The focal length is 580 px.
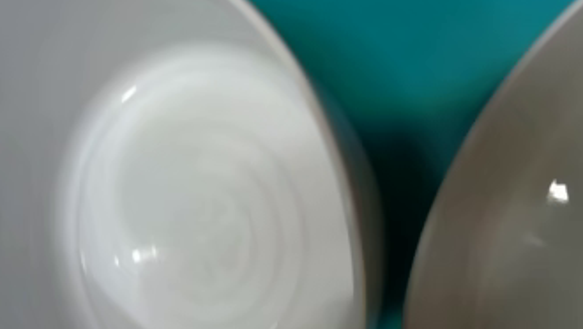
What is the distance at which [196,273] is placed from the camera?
0.15 m

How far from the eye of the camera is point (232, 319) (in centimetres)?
14.1

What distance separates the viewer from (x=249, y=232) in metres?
0.14

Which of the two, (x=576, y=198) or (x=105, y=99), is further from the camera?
(x=105, y=99)

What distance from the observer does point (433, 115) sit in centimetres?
12.5

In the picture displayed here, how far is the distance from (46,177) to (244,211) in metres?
0.06

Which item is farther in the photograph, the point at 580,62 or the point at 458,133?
the point at 458,133

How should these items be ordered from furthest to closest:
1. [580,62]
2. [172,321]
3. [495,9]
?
[172,321], [495,9], [580,62]

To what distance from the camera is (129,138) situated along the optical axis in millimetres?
153

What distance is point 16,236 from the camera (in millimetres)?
154

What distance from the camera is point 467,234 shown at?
0.11 metres

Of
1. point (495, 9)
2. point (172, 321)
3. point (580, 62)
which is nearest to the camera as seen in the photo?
point (580, 62)

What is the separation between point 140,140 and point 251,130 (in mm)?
32

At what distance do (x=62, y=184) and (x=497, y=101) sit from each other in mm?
114

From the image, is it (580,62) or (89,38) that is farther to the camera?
(89,38)

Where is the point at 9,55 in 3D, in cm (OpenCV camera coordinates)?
(-6.1, -2.4, 13.4)

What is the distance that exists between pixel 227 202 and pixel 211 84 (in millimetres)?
29

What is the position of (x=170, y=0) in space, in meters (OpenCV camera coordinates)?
(-0.025, -0.034, 0.124)

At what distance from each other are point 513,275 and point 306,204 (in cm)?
4.8

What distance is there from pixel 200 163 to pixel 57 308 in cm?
5.6

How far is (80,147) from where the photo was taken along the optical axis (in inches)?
6.17

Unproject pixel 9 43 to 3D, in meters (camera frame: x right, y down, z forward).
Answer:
(-0.060, -0.026, 0.131)

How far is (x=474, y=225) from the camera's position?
0.11 metres
